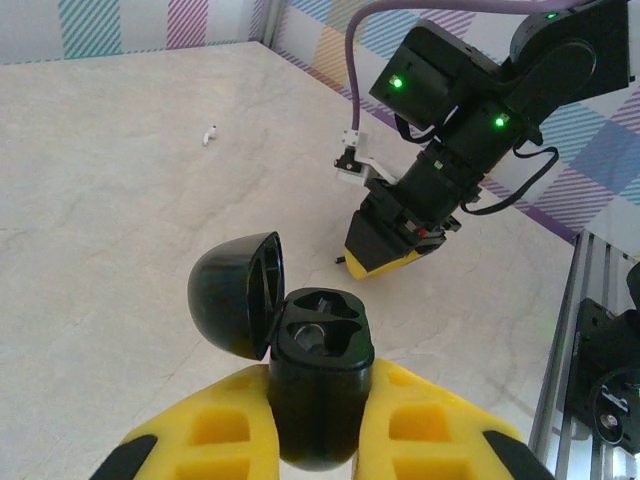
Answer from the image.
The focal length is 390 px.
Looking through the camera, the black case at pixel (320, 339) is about 3 inches away.
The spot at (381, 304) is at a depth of 16 inches.
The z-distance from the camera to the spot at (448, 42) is 11 inches.
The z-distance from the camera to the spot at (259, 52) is 30 inches.
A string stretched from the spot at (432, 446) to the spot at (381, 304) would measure 14 inches.
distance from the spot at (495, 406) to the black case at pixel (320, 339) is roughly 13 inches
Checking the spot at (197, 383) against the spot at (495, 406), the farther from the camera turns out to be the spot at (495, 406).
